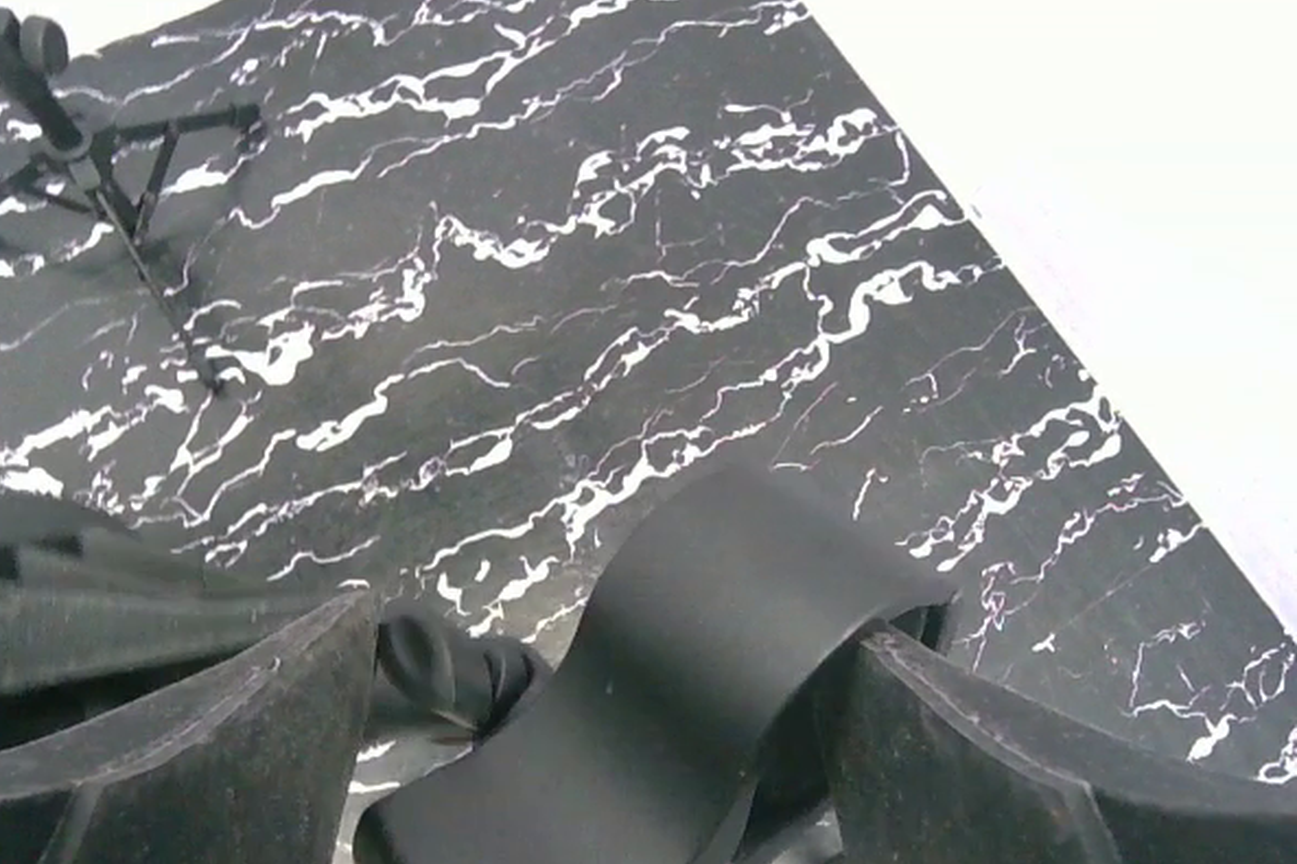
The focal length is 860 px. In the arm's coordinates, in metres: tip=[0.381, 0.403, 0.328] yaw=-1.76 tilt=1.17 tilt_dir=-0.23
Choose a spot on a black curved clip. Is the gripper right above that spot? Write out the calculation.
Black curved clip: at (641, 714)
Going straight down, the gripper lands at: (589, 614)
Gap right in the image ~ 0.009 m
Gap up in the image ~ -0.018 m
Image right, in the arm's axes = (cos(yaw), sin(yaw)) = (cos(-1.76), sin(-1.76)) = (-0.188, -0.982)
Image up, in the arm's axes = (-sin(yaw), cos(yaw)) = (0.982, -0.188)
Move = gap right * image right + gap up * image up = 0.009 * (-0.188, -0.982) + (-0.018) * (0.982, -0.188) = (-0.019, -0.005) m
Target = tip + move = (0.381, 0.403) + (-0.019, -0.005) = (0.362, 0.398) m
Length of the move = sqrt((-0.019)**2 + (-0.005)**2) = 0.01965 m
Lined up (within 0.02 m)? 0.01965 < 0.02, so yes
